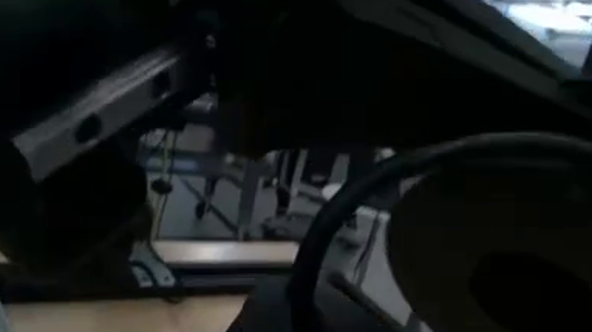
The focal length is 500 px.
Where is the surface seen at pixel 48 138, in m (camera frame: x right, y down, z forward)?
(-0.045, -0.005, 0.087)

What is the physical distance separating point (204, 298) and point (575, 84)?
2.069 ft

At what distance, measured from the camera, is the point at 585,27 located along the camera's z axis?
16.090ft

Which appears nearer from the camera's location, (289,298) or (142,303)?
(289,298)

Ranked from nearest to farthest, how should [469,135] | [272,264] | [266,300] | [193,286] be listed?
1. [266,300]
2. [469,135]
3. [193,286]
4. [272,264]

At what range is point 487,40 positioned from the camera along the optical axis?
0.417 feet

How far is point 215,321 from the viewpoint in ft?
2.078

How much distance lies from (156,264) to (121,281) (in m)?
0.060

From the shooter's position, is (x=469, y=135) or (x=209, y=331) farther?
(x=209, y=331)

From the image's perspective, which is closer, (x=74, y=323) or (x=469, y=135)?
(x=469, y=135)

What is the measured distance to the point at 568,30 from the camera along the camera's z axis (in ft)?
16.239

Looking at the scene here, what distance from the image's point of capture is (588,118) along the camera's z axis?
0.116 metres

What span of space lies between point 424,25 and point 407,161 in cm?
3.5

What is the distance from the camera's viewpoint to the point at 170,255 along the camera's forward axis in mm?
770

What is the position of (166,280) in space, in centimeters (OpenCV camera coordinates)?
(-17.7, 15.6, 65.7)

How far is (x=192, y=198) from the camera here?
3.508 metres

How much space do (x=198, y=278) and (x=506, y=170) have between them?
63.9 cm

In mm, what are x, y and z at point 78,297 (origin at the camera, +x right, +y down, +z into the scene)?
(-277, 166, 599)

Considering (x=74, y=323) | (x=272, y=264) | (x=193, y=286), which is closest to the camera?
(x=74, y=323)

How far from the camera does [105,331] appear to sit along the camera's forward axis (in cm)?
55.3

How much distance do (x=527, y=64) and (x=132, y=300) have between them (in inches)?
23.96

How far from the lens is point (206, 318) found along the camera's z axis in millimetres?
635

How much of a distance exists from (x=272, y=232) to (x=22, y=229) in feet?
10.072
